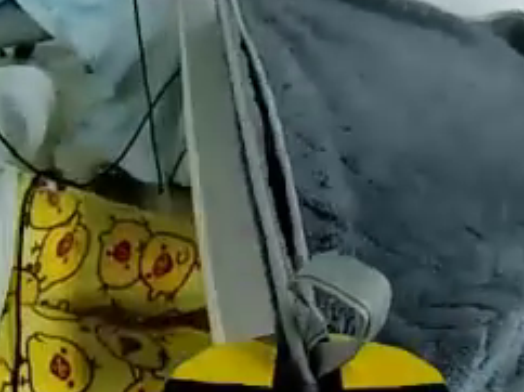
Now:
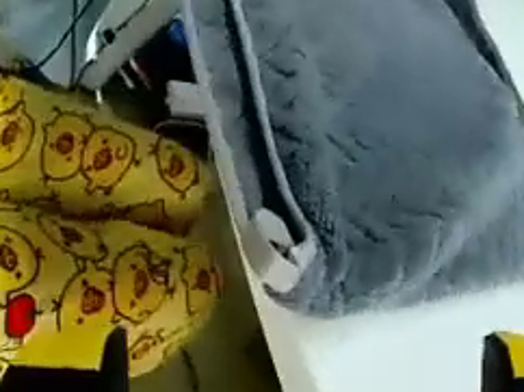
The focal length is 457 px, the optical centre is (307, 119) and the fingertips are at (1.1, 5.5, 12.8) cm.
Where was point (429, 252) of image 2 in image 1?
[474, 358]
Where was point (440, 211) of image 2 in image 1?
[495, 302]
